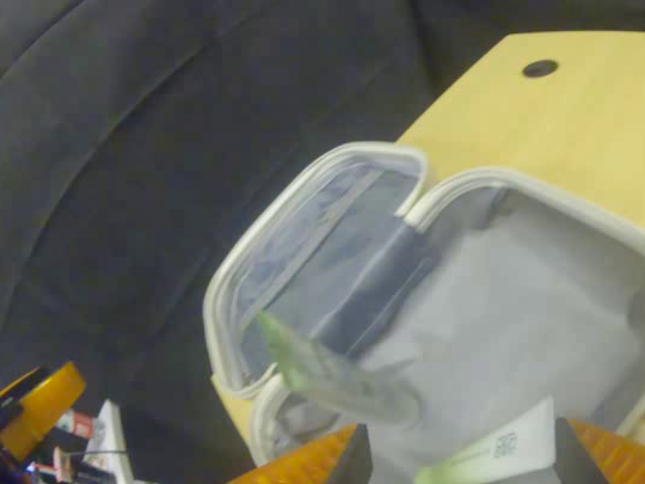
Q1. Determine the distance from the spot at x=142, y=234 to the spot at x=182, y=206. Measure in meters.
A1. Roughly 0.125 metres.

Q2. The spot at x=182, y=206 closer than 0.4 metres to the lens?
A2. No.

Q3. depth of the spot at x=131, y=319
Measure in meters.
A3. Roughly 0.891 metres.

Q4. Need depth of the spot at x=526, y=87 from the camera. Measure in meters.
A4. Roughly 0.441 metres.

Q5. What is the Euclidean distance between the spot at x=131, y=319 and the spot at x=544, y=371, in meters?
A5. Roughly 0.945 metres.

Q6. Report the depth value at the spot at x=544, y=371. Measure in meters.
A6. Roughly 0.224 metres.

